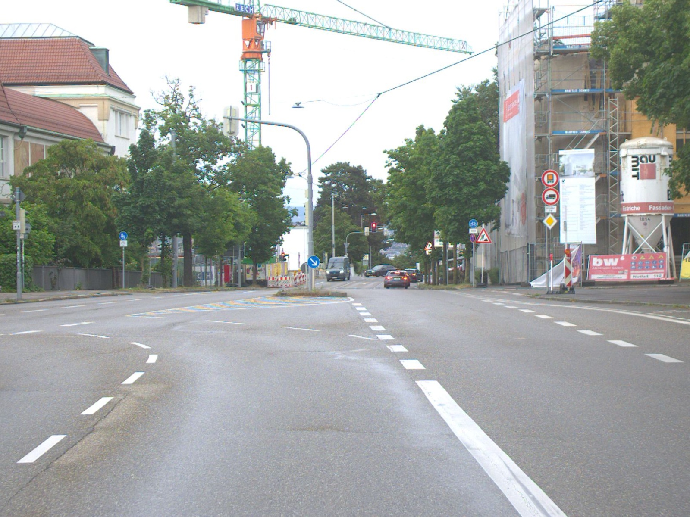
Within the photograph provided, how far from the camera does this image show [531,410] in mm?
13643

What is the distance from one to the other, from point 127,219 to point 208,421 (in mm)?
66174

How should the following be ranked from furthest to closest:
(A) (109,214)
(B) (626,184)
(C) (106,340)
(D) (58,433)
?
(A) (109,214)
(B) (626,184)
(C) (106,340)
(D) (58,433)

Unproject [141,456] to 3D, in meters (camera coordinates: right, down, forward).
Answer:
(-1.48, 1.44, 10.75)

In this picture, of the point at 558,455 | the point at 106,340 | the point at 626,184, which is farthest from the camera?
the point at 626,184

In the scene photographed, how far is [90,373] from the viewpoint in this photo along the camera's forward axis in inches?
695

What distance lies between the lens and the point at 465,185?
72494 mm

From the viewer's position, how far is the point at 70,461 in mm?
10567

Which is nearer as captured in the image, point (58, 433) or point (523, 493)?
point (523, 493)

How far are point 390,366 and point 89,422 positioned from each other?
6489 mm

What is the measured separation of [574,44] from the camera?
7468 cm

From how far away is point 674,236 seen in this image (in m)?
67.7

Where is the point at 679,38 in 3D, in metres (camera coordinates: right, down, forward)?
(10.87, -7.12, 48.16)

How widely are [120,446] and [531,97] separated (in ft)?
223

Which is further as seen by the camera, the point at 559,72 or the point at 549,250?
the point at 549,250

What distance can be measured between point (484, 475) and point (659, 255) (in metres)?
58.3

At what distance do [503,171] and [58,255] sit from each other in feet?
70.9

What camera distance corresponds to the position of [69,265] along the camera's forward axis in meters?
68.4

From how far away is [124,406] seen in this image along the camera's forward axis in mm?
14076

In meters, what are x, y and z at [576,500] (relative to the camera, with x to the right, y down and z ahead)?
(1.40, 1.46, 8.96)

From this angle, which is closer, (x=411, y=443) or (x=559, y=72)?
(x=411, y=443)

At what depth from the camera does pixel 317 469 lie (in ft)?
33.2

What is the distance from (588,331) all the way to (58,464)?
17382 millimetres
